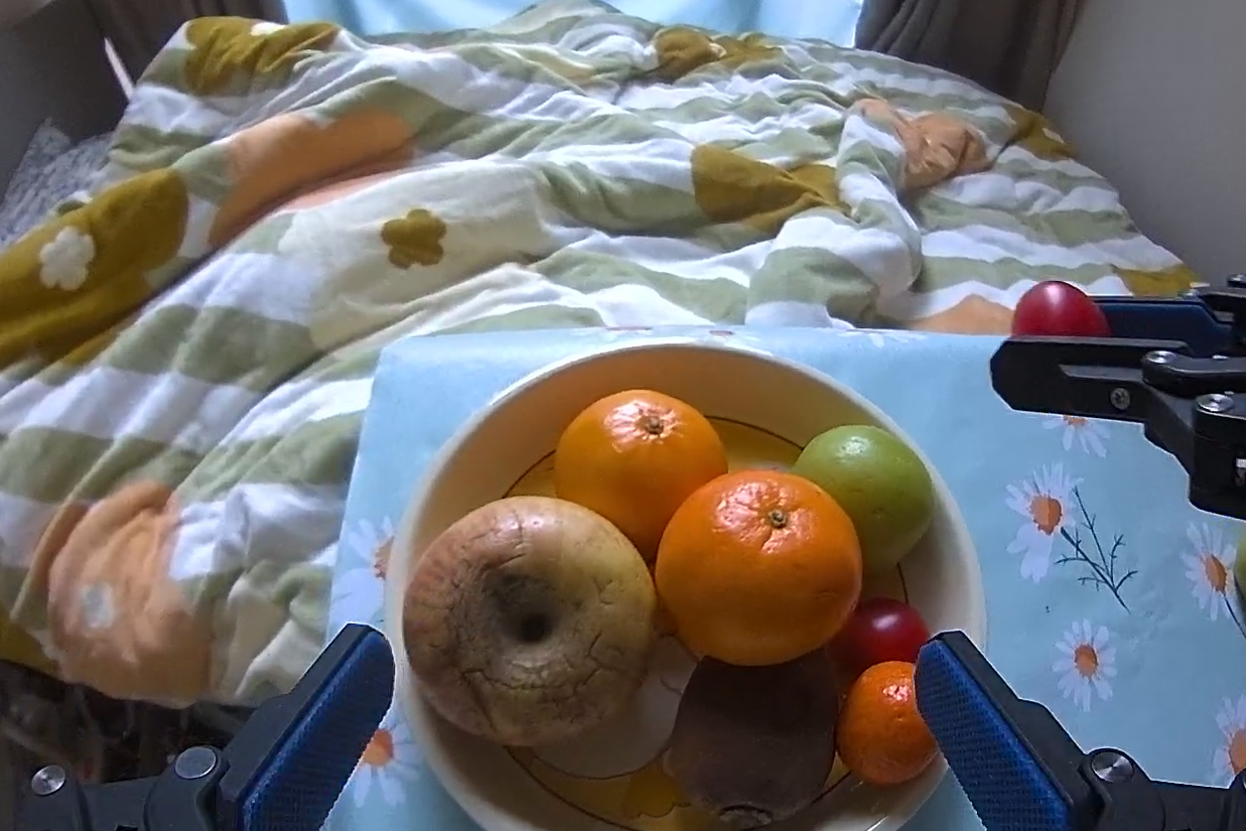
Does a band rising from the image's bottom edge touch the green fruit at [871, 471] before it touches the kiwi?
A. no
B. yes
A. no
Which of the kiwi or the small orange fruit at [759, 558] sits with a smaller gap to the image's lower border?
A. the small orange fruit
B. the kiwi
B. the kiwi
